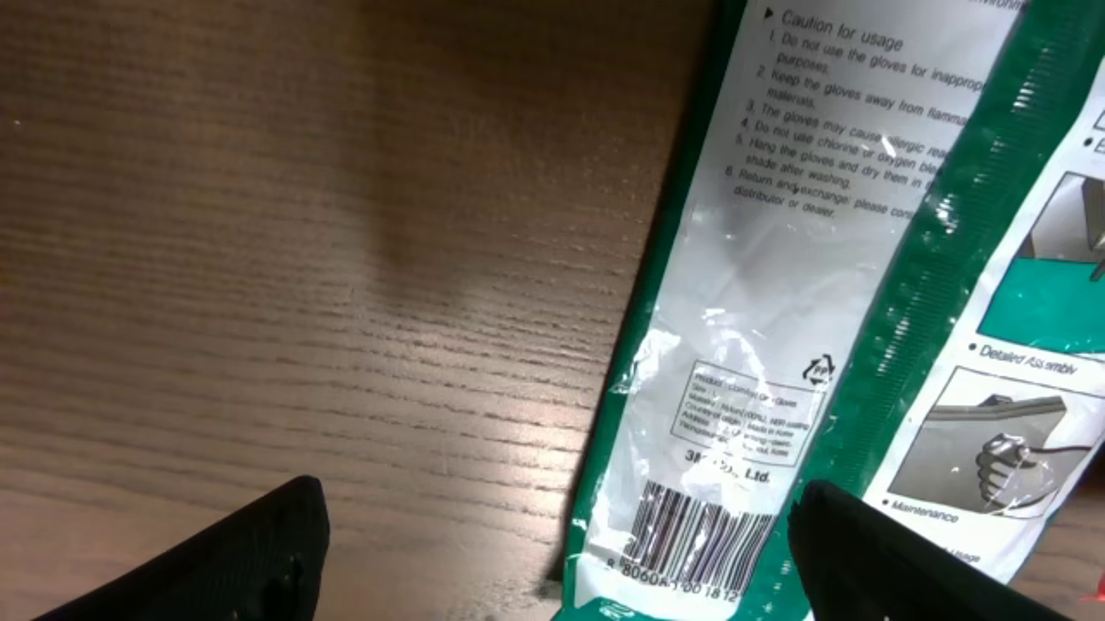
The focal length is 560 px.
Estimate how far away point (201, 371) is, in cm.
14.5
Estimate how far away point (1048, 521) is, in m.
0.155
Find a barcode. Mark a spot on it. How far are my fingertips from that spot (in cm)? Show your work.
Where the fingertips would meet: at (550, 509), depth: about 9.5 cm
Barcode: at (696, 544), depth: about 15.2 cm
Forward = object depth - fingertip depth = 15.2 - 9.5 = 5.7 cm
Right of the fingertips: about 3.9 cm
Down from the fingertips: about 3.0 cm
Straight-line distance = sqrt(forward^2 + right^2 + down^2) = sqrt(5.7^2 + 3.9^2 + 3.0^2) = 7.5 cm
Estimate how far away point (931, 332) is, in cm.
13.0
